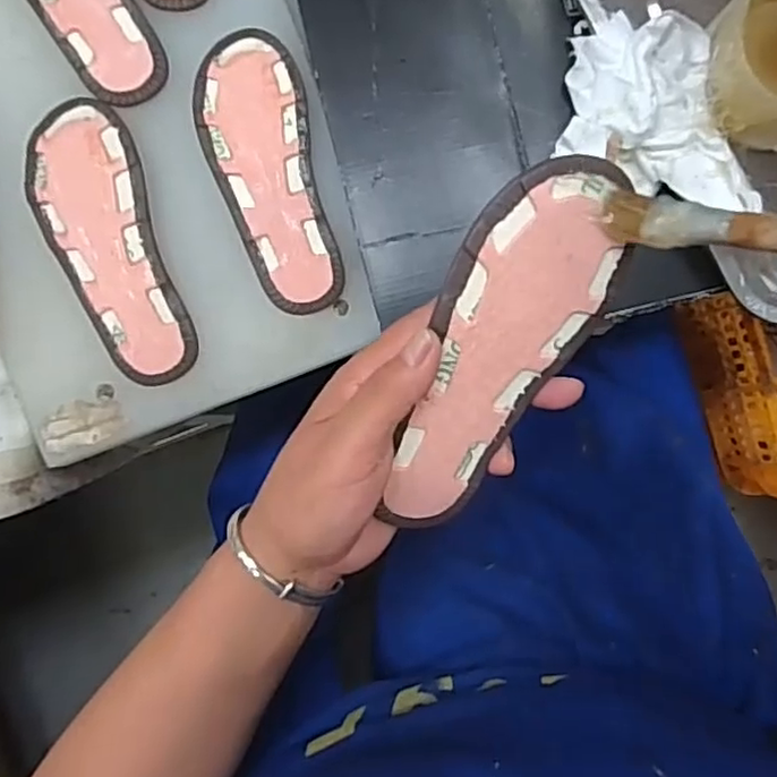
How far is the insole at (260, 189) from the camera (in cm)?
45.4
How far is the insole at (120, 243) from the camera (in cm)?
44.3
